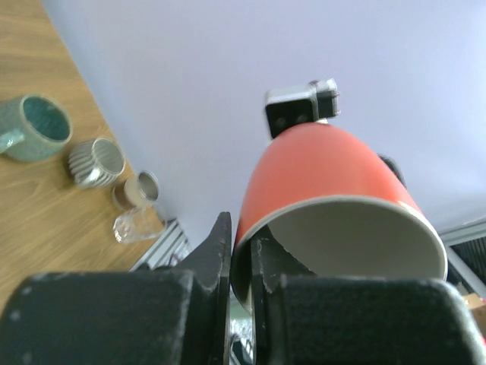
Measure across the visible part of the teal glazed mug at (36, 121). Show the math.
Actual size: about 11.1 cm
Edge pixels: (36, 95), (36, 160)
Apparent size = 160 - 95 = 65 px
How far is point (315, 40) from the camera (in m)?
0.693
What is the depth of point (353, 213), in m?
0.164
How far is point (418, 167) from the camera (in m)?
0.750
